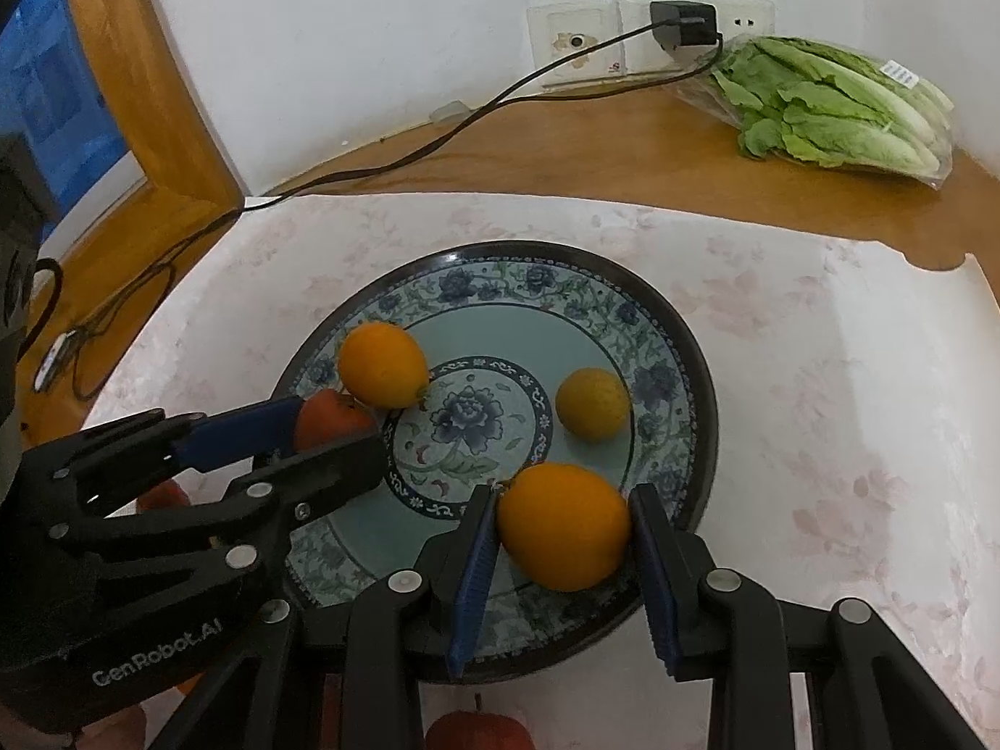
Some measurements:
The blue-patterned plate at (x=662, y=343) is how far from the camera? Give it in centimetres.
Approx. 15.9 cm.
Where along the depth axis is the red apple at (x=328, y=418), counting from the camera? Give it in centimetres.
Approx. 14.0 cm.
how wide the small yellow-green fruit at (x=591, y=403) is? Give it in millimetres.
Approx. 25 mm.
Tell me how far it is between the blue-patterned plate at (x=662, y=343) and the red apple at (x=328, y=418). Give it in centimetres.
Approx. 12.2 cm.
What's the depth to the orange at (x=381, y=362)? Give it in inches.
Approx. 5.9 in.
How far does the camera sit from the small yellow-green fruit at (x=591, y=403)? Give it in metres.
Approx. 0.141 m.
